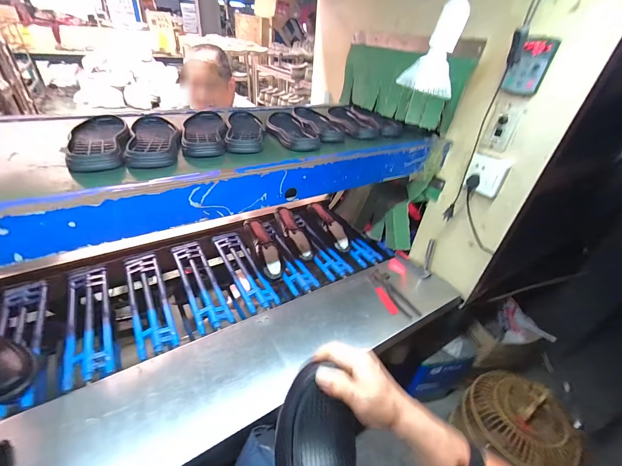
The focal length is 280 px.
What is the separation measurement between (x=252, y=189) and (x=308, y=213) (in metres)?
0.693

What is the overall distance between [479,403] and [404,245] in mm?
700

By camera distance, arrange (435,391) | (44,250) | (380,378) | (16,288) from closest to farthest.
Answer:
(380,378) → (44,250) → (16,288) → (435,391)

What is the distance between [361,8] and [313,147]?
2.174 feet

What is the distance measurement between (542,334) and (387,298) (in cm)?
97.5

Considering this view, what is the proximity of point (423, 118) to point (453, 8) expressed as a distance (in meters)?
0.446

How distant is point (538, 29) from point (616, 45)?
147 mm

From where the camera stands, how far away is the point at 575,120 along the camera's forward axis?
58.8cm

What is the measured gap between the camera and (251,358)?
659 millimetres

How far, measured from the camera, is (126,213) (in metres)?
0.427

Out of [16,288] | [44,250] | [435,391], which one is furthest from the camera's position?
[435,391]

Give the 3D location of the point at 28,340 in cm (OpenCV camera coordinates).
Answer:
(-71.6, 27.1, 71.7)

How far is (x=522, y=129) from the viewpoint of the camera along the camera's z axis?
66.2cm

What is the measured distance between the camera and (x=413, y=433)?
330 millimetres

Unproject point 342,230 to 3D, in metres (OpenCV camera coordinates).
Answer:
(0.128, -0.010, 1.137)

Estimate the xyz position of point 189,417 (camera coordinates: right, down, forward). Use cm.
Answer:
(-23.9, 36.5, 55.8)

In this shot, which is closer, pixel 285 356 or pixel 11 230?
pixel 11 230

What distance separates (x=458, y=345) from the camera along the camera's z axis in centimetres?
122.6

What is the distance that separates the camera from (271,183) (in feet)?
1.776

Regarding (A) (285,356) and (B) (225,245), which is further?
(B) (225,245)

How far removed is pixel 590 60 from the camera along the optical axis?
538mm

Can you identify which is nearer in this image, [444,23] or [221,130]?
[444,23]

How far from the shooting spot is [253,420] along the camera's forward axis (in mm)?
561
